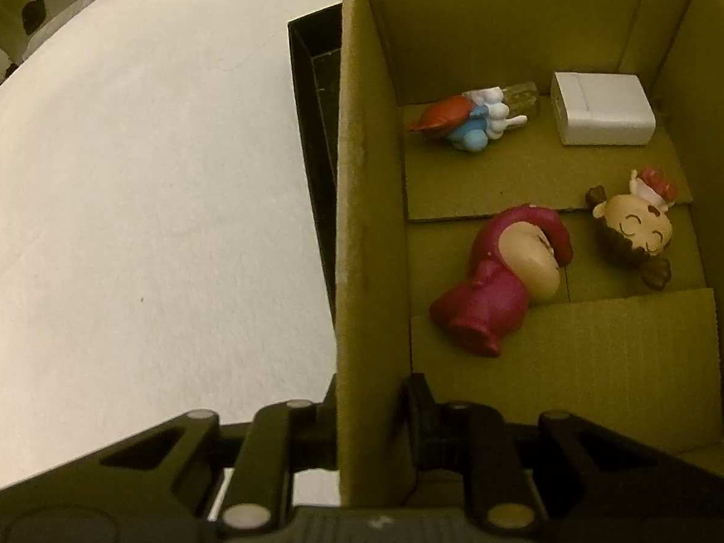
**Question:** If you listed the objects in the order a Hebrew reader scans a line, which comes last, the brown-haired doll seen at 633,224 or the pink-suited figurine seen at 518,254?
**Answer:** the pink-suited figurine

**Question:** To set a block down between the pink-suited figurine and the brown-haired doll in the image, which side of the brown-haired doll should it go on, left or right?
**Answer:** left

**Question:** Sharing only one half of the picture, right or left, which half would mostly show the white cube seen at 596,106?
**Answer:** right

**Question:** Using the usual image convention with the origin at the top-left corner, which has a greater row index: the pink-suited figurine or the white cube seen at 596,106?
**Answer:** the pink-suited figurine

